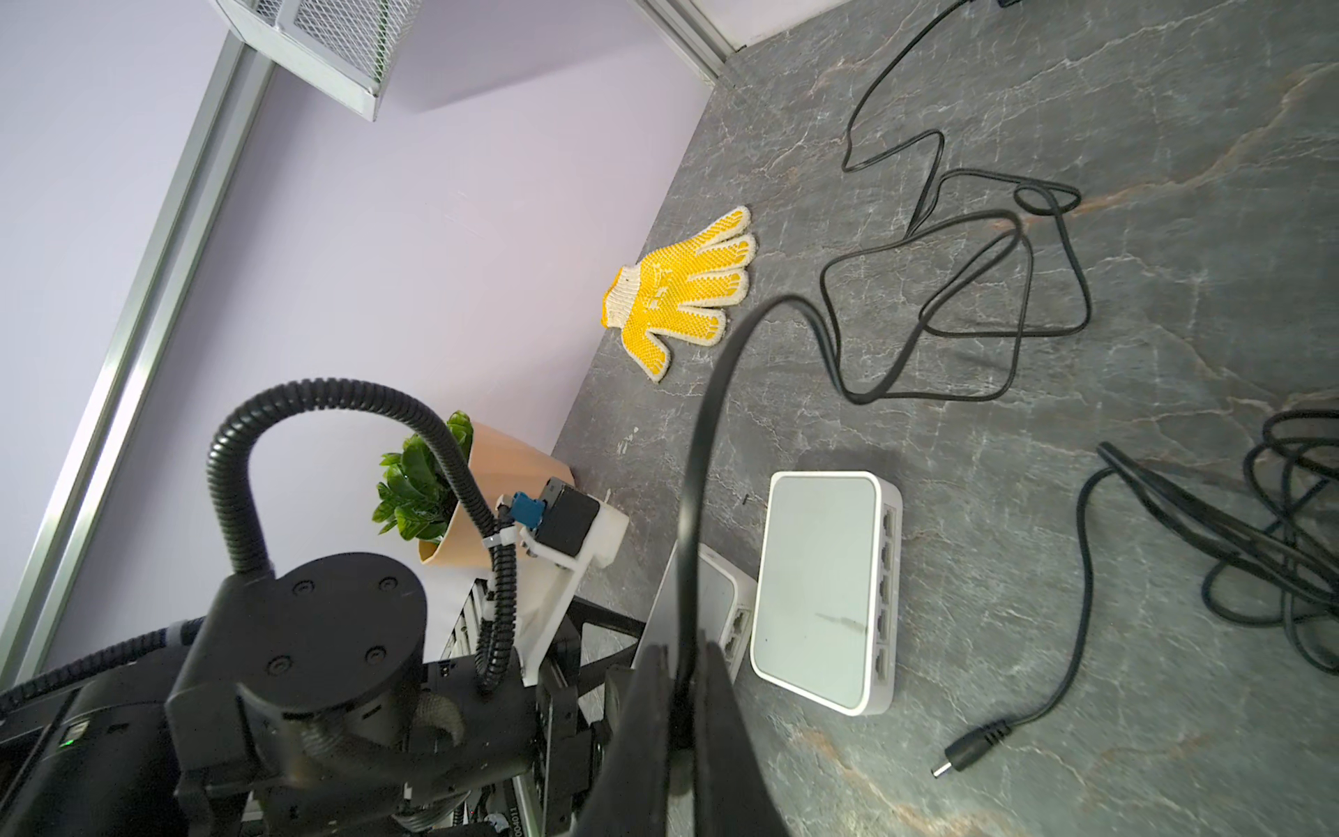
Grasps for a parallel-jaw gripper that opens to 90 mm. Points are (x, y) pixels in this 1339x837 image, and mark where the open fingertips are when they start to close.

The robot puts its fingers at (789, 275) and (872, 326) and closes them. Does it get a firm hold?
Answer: No

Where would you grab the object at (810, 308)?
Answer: [[765, 348], [838, 278]]

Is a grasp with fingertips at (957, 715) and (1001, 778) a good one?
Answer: Yes

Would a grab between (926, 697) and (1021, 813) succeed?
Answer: Yes

